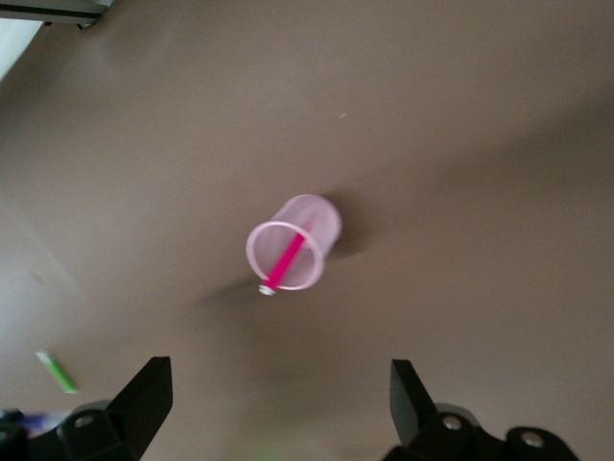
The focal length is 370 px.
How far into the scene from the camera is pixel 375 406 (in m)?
0.62

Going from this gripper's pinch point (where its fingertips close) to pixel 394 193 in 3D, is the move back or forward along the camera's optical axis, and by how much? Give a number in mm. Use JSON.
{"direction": "forward", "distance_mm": 290}

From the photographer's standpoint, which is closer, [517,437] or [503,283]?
[517,437]

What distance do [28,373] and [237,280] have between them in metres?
0.79

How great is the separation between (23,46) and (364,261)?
57.9 cm

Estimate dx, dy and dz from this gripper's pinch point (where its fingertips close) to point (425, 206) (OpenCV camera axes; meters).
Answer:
(0.151, -0.090, 0.285)

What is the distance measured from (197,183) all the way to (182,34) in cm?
19.4

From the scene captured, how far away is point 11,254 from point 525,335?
952 millimetres

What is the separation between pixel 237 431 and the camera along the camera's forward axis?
781 mm

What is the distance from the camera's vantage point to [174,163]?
21.17 inches

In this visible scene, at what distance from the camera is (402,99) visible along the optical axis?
1.332ft

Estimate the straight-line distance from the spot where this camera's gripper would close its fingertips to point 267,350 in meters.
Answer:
0.50

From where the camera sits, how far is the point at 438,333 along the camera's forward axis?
520 mm

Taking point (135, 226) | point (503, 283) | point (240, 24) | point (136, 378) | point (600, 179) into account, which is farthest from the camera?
point (135, 226)

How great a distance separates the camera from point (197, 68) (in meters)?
0.47

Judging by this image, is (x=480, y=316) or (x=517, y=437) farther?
(x=480, y=316)

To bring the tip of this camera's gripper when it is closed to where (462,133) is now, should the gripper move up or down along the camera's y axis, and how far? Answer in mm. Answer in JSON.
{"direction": "up", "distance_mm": 167}

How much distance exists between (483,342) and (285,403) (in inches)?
14.86

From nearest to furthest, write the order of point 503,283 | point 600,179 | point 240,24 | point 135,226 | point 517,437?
point 517,437 → point 600,179 → point 240,24 → point 503,283 → point 135,226

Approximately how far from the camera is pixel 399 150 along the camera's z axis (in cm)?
43.0

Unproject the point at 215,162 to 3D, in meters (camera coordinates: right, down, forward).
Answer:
(-0.131, -0.096, 0.516)

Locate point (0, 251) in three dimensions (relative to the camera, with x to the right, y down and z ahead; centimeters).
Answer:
(-65.1, 4.0, 77.5)

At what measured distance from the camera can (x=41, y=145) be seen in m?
0.61

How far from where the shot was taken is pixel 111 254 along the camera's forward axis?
0.66 metres

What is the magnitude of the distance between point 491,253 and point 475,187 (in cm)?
8.6

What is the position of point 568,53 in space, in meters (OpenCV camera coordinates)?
(0.242, -0.167, 0.344)

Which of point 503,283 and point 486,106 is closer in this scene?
point 486,106
